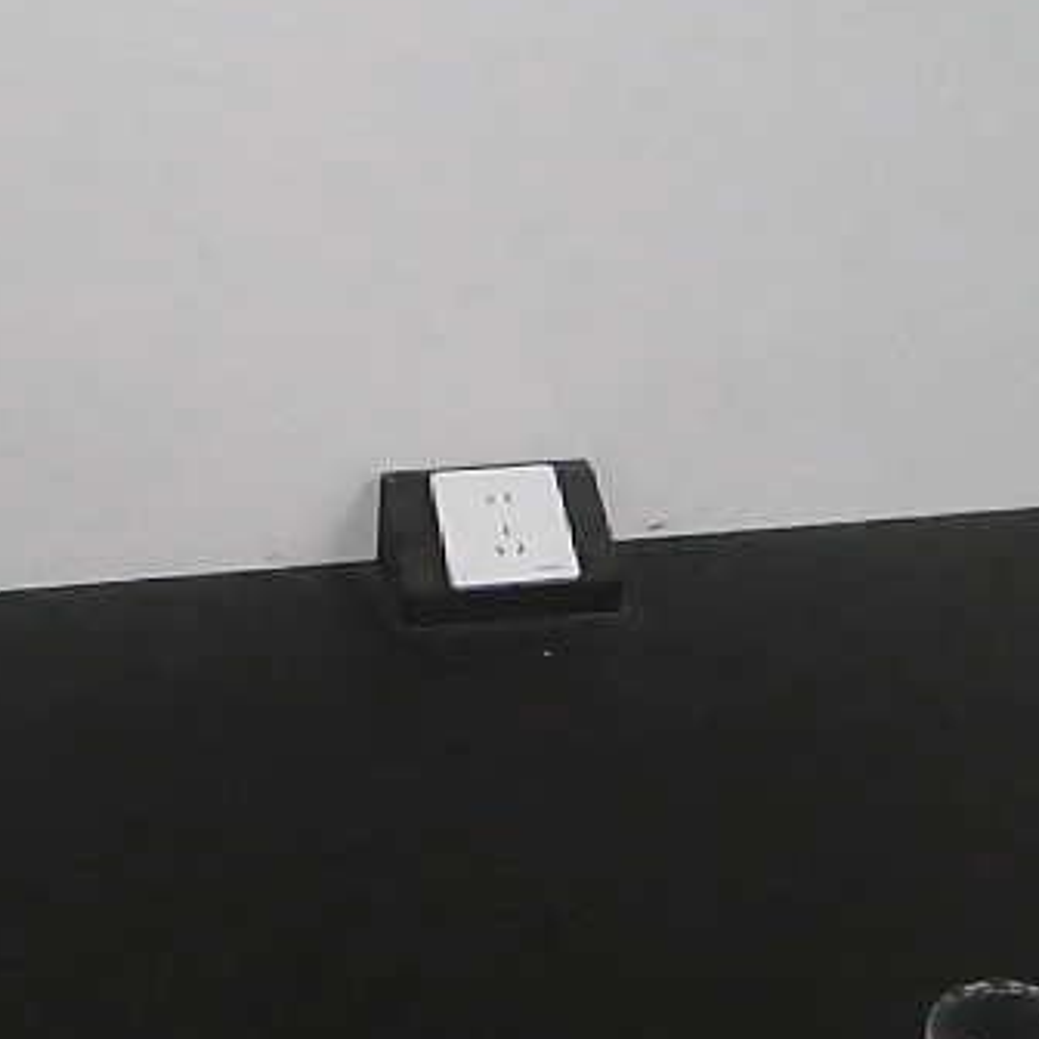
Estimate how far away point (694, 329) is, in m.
1.01
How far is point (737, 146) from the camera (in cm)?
97.1
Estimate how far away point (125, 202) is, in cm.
92.3
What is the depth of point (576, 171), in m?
0.96
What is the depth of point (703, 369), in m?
1.03
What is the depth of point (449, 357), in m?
1.00
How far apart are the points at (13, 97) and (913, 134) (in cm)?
57.8
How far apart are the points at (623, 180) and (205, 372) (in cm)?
29.3
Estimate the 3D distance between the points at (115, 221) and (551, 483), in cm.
33.4
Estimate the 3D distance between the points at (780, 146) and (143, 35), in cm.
41.3
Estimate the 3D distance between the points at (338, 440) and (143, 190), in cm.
21.3
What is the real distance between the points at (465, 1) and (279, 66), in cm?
11.7
